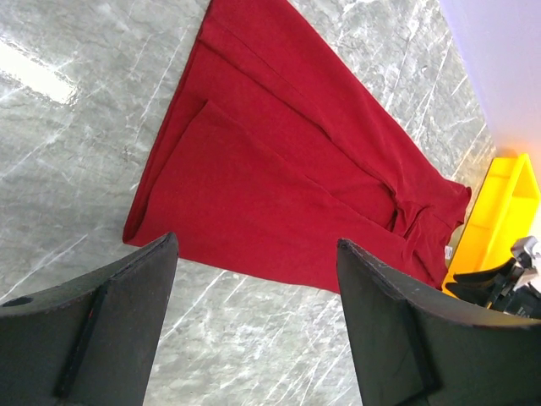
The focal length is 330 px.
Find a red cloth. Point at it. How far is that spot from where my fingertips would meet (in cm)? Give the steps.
Where the fingertips would meet: pixel (256, 244), depth ≈ 14.9 cm
Red cloth: pixel (276, 161), depth ≈ 35.0 cm
Forward = object depth - fingertip depth = 35.0 - 14.9 = 20.1 cm
Right of the fingertips ≈ 1.4 cm
Down from the fingertips ≈ -6.4 cm
Distance = sqrt(forward^2 + right^2 + down^2) = sqrt(20.1^2 + 1.4^2 + (-6.4)^2) = 21.1 cm
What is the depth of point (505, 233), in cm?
86.7
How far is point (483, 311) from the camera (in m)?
0.07
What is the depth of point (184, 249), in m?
0.31
